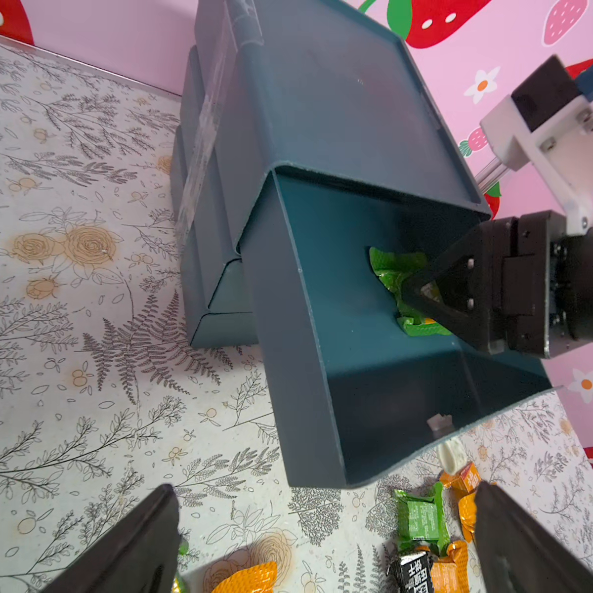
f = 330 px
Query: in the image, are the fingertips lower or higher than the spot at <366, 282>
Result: The fingertips are lower in the image.
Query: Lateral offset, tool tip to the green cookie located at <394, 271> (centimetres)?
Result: 4.8 cm to the right, approximately.
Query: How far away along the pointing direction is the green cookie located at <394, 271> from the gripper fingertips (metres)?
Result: Still 0.180 m.
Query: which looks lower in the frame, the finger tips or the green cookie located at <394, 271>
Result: In the frame, the finger tips appear lower than the green cookie located at <394, 271>.
